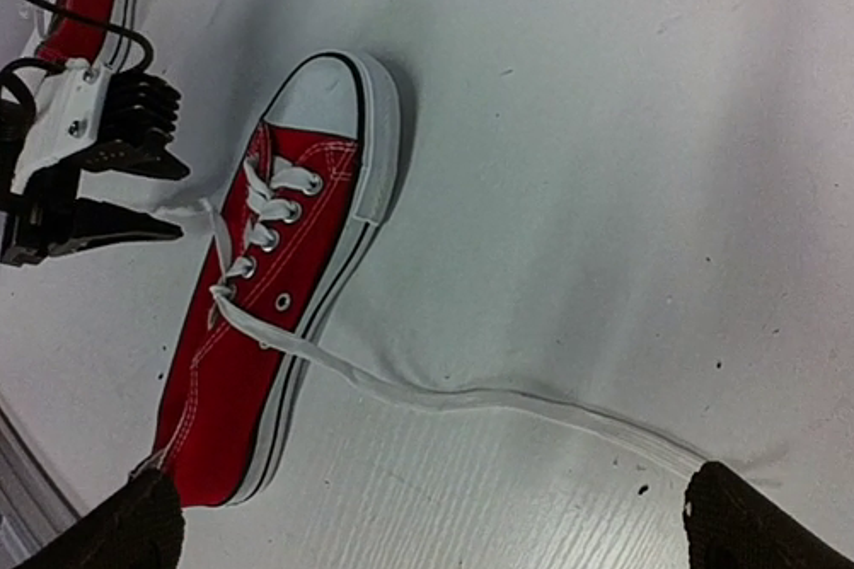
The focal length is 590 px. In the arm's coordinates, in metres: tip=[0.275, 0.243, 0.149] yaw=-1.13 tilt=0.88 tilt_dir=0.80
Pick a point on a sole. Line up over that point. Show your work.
Sole: at (380, 118)
Spot straight below the gripper: (586, 444)
Gap right in the image: about -0.079 m
Gap up in the image: about 0.150 m
Image right, in the arm's axes = (cos(yaw), sin(yaw)) = (cos(-1.13), sin(-1.13)) = (0.427, -0.904)
Image up, in the arm's axes = (-sin(yaw), cos(yaw)) = (0.904, 0.427)
Move = gap right * image right + gap up * image up = -0.079 * (0.427, -0.904) + 0.150 * (0.904, 0.427) = (0.102, 0.135) m
Target = tip + move = (0.275, 0.243) + (0.102, 0.135) = (0.377, 0.378) m
Length of the move = sqrt(0.102^2 + 0.135^2) = 0.169 m
Lined up before the move (within 0.02 m)? 0.169 >= 0.02, so no
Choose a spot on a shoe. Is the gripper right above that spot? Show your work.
Shoe: at (312, 189)
Spot straight below the gripper: (586, 444)
Gap right in the image: about -0.105 m
Gap up in the image: about 0.112 m
Image right, in the arm's axes = (cos(yaw), sin(yaw)) = (cos(-1.13), sin(-1.13)) = (0.427, -0.904)
Image up, in the arm's axes = (-sin(yaw), cos(yaw)) = (0.904, 0.427)
Move = gap right * image right + gap up * image up = -0.105 * (0.427, -0.904) + 0.112 * (0.904, 0.427) = (0.056, 0.143) m
Target = tip + move = (0.275, 0.243) + (0.056, 0.143) = (0.331, 0.386) m
Length of the move = sqrt(0.056^2 + 0.143^2) = 0.154 m
Lined up (within 0.02 m)? 0.154 >= 0.02, so no
